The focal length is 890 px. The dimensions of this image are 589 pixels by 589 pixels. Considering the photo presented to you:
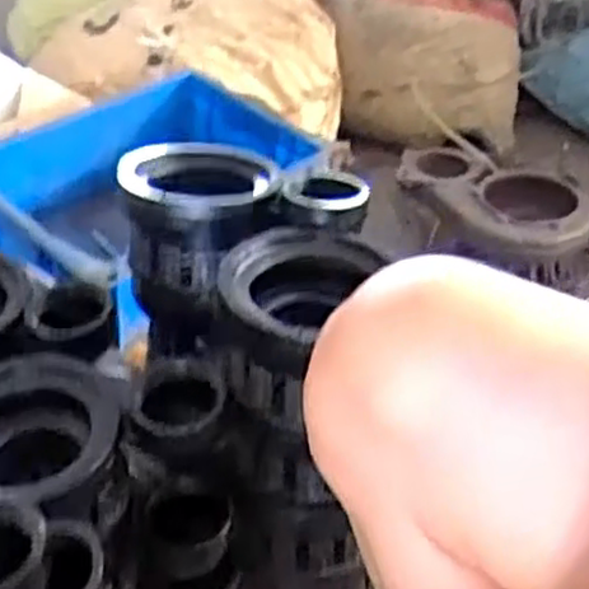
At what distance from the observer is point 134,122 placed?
1209mm

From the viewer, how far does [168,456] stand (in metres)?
0.698

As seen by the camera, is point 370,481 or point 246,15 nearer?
point 370,481

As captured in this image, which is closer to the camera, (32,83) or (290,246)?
(290,246)

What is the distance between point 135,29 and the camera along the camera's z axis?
55.80 inches

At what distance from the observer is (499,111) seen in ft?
4.849

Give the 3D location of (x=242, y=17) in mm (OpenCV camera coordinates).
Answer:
(-84, -450, 1424)

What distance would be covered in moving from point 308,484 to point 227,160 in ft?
1.074

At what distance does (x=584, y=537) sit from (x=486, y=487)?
4.8 centimetres

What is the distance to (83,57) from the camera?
4.729ft

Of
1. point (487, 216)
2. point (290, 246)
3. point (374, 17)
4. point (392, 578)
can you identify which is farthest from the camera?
point (374, 17)

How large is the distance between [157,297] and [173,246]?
0.153 ft

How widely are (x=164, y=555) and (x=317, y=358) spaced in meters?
0.302

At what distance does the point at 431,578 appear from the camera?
46.4 cm

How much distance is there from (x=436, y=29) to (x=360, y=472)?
1.142 meters

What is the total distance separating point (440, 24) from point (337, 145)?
11.23 inches

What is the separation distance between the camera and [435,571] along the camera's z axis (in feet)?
1.516

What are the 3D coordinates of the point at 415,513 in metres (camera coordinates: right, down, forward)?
(0.060, 0.108, 0.444)

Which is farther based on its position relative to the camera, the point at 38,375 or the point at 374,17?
the point at 374,17

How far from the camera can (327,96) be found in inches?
55.46

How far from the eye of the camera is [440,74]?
1.438m

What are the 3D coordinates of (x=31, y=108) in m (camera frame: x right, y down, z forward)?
(-0.395, -0.279, 1.324)

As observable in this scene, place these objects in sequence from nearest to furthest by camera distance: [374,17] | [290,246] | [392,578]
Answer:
[392,578]
[290,246]
[374,17]
